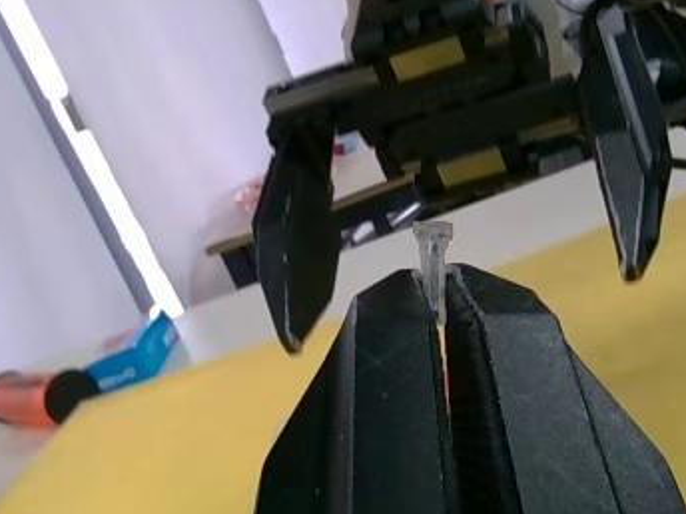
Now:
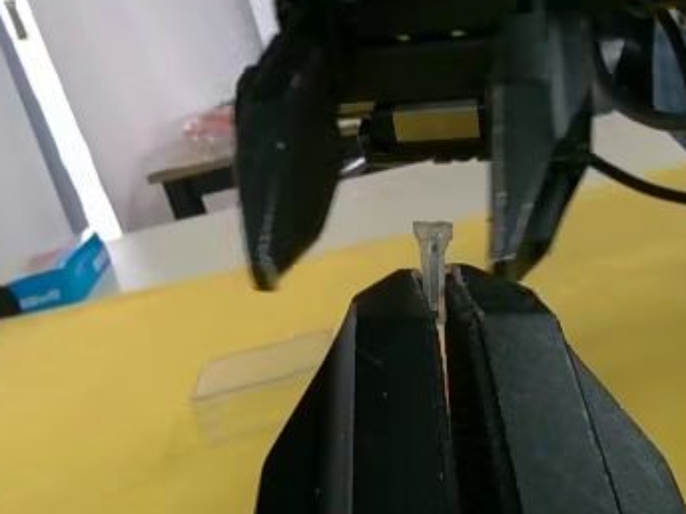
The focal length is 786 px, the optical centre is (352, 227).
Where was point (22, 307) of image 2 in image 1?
[101, 388]
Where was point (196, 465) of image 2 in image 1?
out of view
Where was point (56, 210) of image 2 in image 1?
[123, 291]
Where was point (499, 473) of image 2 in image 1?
on the gripper
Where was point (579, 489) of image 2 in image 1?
on the gripper
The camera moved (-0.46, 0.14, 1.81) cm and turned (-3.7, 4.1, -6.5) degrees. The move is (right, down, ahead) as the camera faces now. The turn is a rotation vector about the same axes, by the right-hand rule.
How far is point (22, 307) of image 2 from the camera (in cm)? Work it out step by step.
In image 1: (101, 388)
Lens distortion: small
Corrected for the turn = (101, 388) rotated by (3.7, -4.1, 6.5) degrees = (26, 306)
Parallax in x = 26 - 22 = 4 px, too small to triangulate
Depth by eye ≈ 65.4 cm
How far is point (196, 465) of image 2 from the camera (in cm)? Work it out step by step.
In image 1: out of view, so can't triangulate
Depth by eye ≈ 32.7 cm
